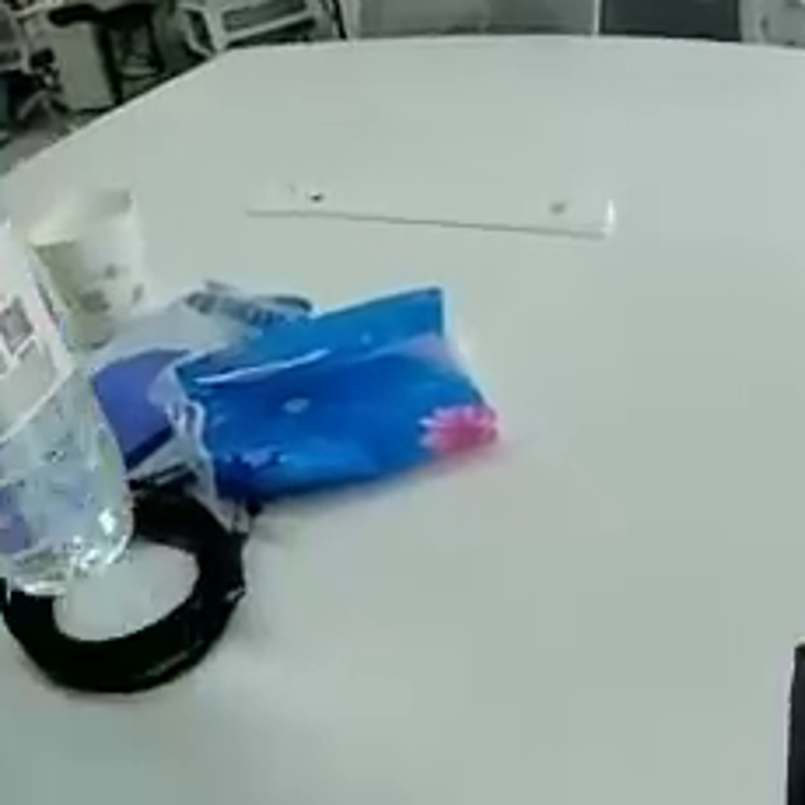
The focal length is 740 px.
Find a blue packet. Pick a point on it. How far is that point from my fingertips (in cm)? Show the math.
Where the fingertips would meet: pixel (405, 628), depth ≈ 12.8 cm
Blue packet: pixel (348, 397), depth ≈ 34.6 cm
Forward = object depth - fingertip depth = 34.6 - 12.8 = 21.8 cm
Right of the fingertips ≈ -0.9 cm
Down from the fingertips ≈ -2.2 cm
Total distance = √(forward² + right² + down²) = √(21.8² + (-0.9)² + (-2.2)²) = 21.9 cm
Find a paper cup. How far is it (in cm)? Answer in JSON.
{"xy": [85, 239], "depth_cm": 43.8}
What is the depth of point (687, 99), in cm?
71.7
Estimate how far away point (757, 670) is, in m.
0.222
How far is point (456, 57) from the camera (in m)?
0.968
